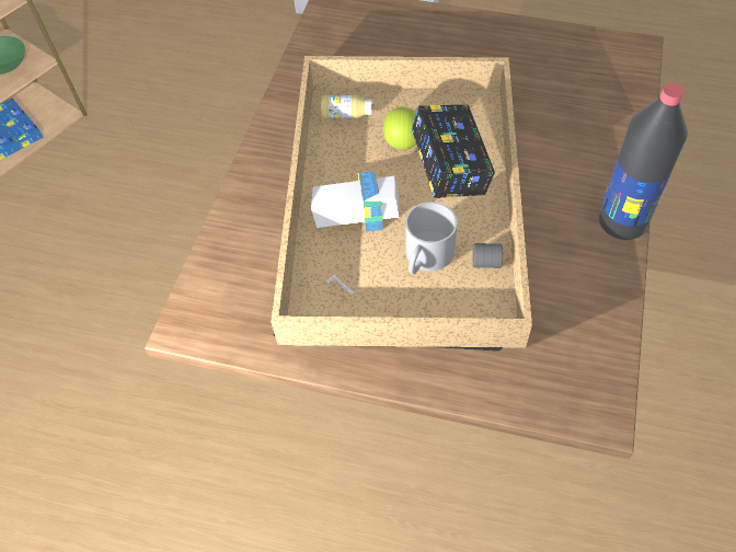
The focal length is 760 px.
<question>depth of the box at pixel 370,206
Use a full sentence.</question>
<answer>The box at pixel 370,206 appears at a camera distance of 1.30 m.</answer>
<question>Tell me how far it is between the box at pixel 370,206 and the bottle at pixel 345,106. Reply in plain English.</question>
<answer>Straight-line distance, the box at pixel 370,206 to the bottle at pixel 345,106: 0.28 m.</answer>
<question>How far does the mug at pixel 432,229 lie from the point of view of this shot? Use a full sentence.</question>
<answer>From the lens, the mug at pixel 432,229 is about 1.34 m away.</answer>
<question>Of the two, the point at 507,149 and the point at 72,151, which one is farther back? Use a full sentence.</question>
<answer>Between the point at 507,149 and the point at 72,151, the greater distance from the camera belongs to the point at 72,151.</answer>
<question>How much distance separates the camera from the point at 593,325? Use a full sentence.</question>
<answer>In camera coordinates, the point at 593,325 has a depth of 1.24 m.</answer>
<question>distance camera the bottle at pixel 345,106
Use a full sentence.</question>
<answer>The distance from the camera to the bottle at pixel 345,106 is 1.48 m.</answer>
<question>Tell me how far it is between the mug at pixel 432,229 and the point at 494,261. Use a full sentence.</question>
<answer>The distance from the mug at pixel 432,229 to the point at 494,261 is 0.13 m.</answer>
<question>What's the camera's distance to the point at 505,214? Use a full sentence.</question>
<answer>The distance from the camera to the point at 505,214 is 1.37 m.</answer>
